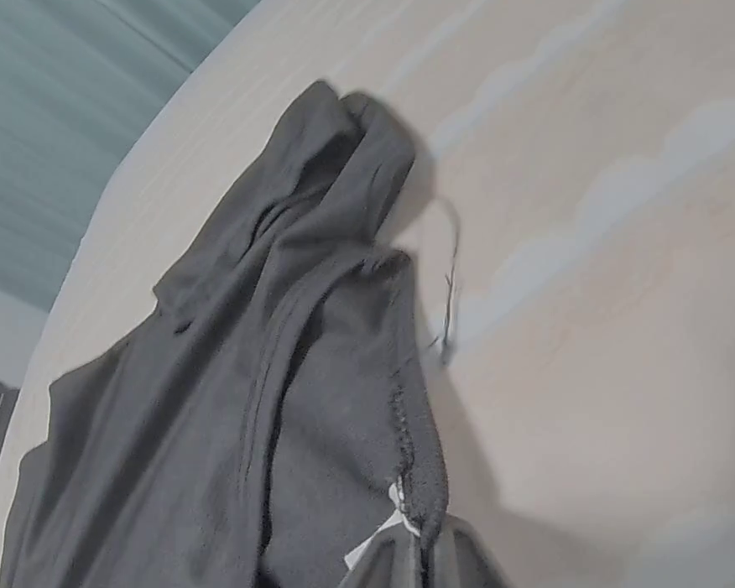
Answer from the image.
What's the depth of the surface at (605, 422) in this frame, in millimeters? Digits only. 78
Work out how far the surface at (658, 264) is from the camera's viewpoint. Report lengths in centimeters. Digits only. 8
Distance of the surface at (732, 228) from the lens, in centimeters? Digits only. 7
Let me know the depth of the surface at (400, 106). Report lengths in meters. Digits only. 0.19
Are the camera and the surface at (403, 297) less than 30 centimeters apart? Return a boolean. True
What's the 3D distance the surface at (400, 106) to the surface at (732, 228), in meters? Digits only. 0.15
